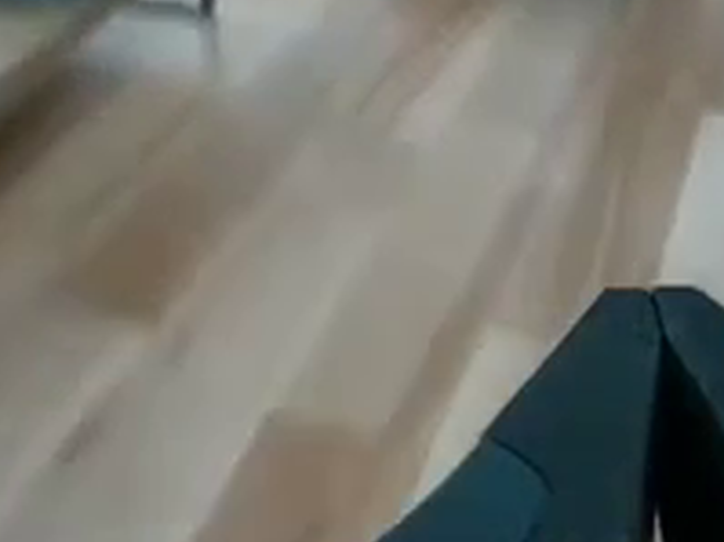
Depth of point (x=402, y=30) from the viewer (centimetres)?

48.3

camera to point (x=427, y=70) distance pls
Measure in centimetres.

45.9

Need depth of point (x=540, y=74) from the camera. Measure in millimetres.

455

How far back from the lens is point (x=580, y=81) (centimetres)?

45.0

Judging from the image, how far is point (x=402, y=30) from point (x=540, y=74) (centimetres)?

6.4

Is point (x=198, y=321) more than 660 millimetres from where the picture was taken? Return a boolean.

false

